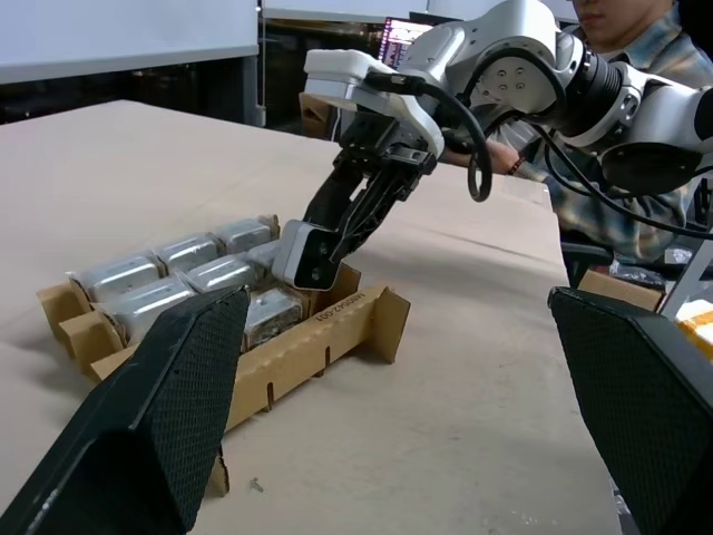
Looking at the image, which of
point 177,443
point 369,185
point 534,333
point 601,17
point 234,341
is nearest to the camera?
point 177,443

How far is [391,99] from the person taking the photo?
10.09 inches

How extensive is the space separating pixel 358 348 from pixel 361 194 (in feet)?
0.357

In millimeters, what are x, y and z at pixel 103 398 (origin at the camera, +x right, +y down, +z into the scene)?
(-35, 18, 60)

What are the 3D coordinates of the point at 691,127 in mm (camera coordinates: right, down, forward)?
(229, -96, 300)

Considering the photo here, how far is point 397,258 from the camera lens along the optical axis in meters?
0.437

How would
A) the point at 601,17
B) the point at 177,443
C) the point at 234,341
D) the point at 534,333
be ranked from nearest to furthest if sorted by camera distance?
the point at 177,443, the point at 234,341, the point at 534,333, the point at 601,17

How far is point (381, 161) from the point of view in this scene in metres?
0.276

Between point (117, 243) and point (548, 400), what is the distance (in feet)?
1.259

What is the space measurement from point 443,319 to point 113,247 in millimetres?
302

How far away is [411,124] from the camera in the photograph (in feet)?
0.869

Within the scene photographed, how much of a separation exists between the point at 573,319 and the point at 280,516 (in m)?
0.178

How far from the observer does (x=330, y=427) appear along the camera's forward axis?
256mm

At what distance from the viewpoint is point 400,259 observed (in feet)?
1.428

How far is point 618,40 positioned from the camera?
2.845ft

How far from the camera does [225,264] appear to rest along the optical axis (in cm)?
29.2

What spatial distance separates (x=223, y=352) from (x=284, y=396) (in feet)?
0.647

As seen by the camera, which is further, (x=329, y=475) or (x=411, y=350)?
(x=411, y=350)

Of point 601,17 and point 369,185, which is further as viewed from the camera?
point 601,17

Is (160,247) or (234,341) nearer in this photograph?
(234,341)

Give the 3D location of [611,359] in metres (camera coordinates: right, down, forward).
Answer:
(0.046, 0.017, 0.079)

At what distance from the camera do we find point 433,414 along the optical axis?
0.893 feet

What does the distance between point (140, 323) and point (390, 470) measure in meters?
0.160
